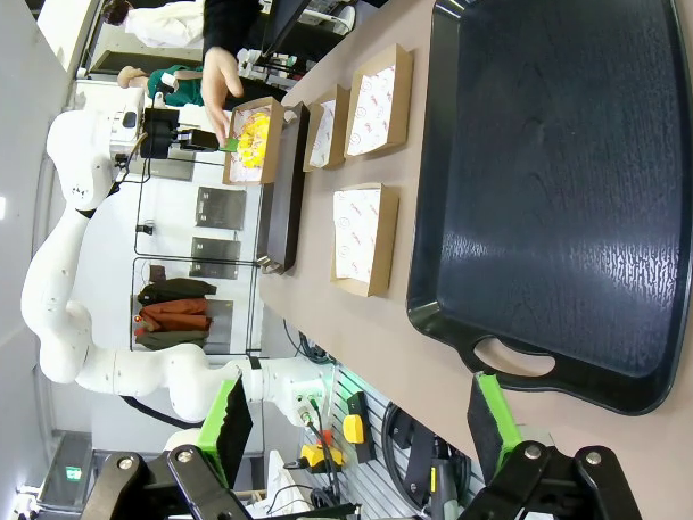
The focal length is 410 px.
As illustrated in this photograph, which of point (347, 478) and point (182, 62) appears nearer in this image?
point (347, 478)

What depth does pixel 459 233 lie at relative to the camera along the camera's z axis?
39.8 cm

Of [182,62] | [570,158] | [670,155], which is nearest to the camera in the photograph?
[670,155]

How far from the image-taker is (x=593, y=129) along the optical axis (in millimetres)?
259

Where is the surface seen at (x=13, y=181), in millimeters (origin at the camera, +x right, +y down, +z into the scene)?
(-2638, -641, 2464)

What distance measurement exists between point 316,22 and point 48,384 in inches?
168.49

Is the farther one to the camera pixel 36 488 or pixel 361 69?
pixel 36 488

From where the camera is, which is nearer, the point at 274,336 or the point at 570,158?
the point at 570,158

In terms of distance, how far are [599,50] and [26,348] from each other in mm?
4268

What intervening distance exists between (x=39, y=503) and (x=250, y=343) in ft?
9.000

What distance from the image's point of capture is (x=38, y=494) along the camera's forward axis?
2.495m

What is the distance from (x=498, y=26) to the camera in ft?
1.149

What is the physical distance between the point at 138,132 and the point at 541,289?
2.035ft

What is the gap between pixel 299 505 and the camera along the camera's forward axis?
3.186 feet

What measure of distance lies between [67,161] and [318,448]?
82.4cm

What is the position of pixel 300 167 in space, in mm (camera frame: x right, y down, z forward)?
(-97, -196, 861)

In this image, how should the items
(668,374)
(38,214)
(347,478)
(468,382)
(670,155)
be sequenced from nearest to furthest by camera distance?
(668,374), (670,155), (468,382), (347,478), (38,214)

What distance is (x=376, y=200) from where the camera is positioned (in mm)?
528

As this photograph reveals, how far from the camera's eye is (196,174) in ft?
12.473

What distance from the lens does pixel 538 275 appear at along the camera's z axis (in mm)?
305

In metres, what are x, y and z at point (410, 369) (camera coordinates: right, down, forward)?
(0.074, 0.127, 0.466)

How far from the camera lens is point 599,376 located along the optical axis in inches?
9.33

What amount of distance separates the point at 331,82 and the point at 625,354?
28.56 inches
